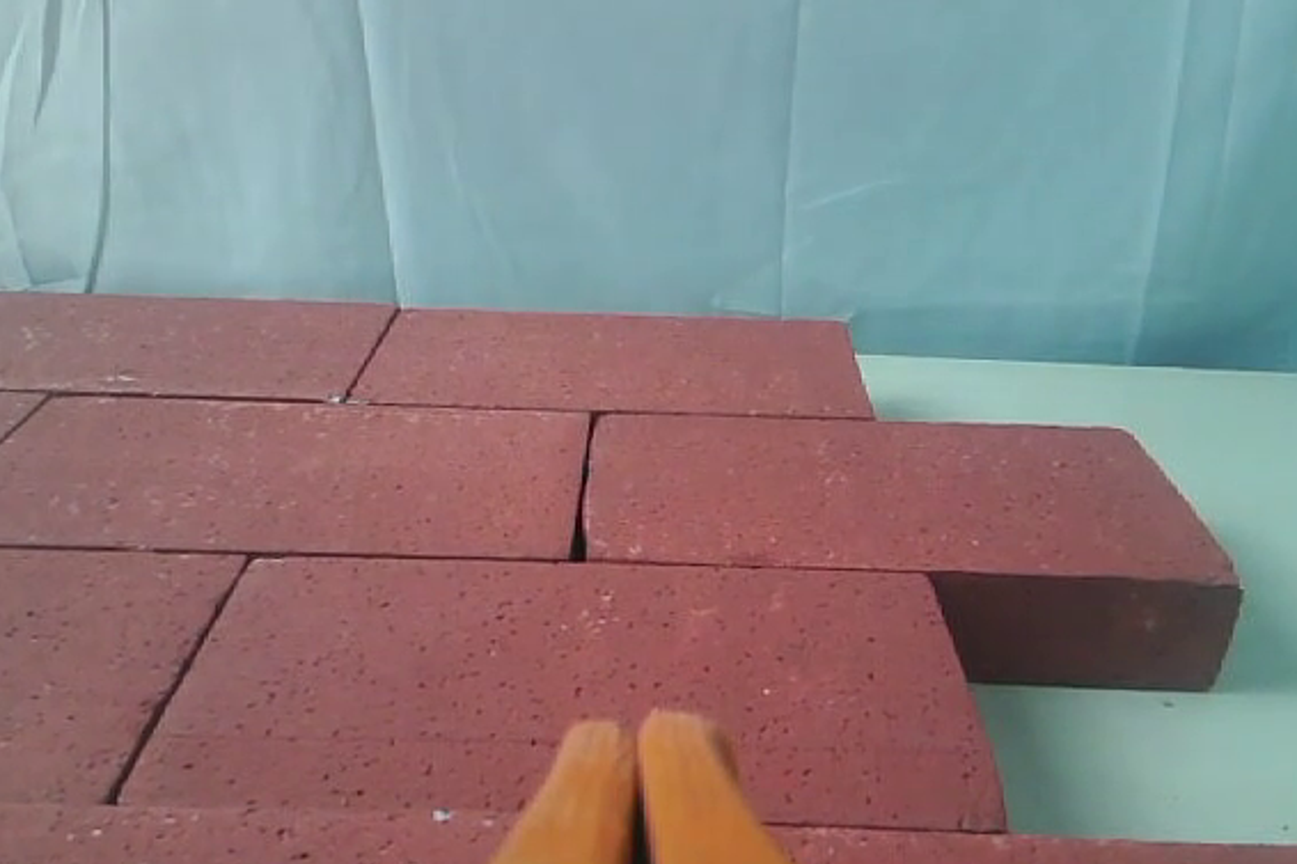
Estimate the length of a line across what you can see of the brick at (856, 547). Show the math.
Actual span: about 23.0 cm
Opposite edges: (588, 537), (1229, 563)
Apparent span = sqrt((1229 - 588)^2 + (563 - 537)^2) = 642 px
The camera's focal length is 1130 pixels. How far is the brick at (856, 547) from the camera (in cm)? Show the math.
Distance = focal length * actual span / apparent span = 1130 * 23.0 / 642 = 40.5 cm
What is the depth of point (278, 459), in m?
0.459
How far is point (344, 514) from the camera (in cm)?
42.4
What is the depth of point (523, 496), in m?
0.438
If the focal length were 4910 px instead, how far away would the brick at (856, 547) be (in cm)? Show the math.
Distance = focal length * actual span / apparent span = 4910 * 23.0 / 642 = 175.9 cm
